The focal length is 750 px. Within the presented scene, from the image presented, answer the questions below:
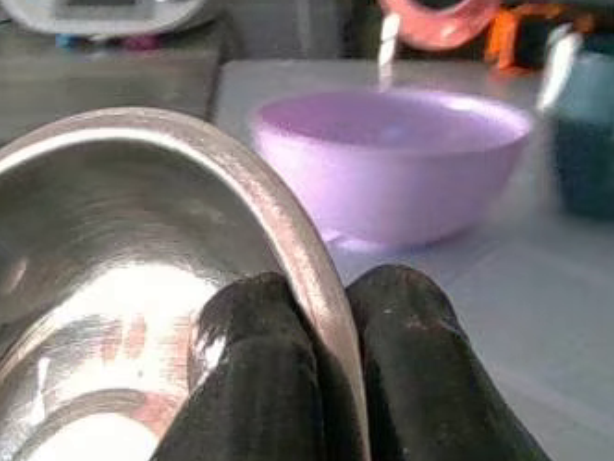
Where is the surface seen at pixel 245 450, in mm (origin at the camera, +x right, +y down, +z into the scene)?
(-5, 18, 61)

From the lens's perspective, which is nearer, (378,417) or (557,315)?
(378,417)

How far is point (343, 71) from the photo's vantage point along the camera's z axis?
84.1 cm

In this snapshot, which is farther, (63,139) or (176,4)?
(176,4)

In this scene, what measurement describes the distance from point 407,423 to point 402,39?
854 millimetres

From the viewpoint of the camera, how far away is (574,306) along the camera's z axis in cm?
34.0

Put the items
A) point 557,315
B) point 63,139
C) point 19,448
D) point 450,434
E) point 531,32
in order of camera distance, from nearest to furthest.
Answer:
point 450,434, point 63,139, point 19,448, point 557,315, point 531,32

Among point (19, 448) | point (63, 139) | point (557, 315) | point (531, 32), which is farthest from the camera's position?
point (531, 32)

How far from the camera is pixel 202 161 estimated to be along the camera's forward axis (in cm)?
11.2

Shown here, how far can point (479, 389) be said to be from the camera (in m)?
0.071

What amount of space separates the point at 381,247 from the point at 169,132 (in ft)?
0.833

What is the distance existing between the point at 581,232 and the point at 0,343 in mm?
332

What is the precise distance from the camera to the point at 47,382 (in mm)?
166

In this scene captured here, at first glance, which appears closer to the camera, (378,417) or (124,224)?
(378,417)

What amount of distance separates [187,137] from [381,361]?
55 millimetres

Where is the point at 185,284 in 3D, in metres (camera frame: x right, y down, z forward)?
(-0.025, 0.011, 0.151)

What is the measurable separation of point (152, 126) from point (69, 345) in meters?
0.067

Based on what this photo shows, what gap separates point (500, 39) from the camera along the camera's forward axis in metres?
0.836

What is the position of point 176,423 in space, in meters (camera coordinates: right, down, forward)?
(-0.012, 0.018, 0.069)

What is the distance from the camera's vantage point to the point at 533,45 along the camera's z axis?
2.653 feet

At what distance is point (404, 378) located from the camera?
0.073 metres

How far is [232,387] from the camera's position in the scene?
0.068 metres

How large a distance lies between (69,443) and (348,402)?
103mm
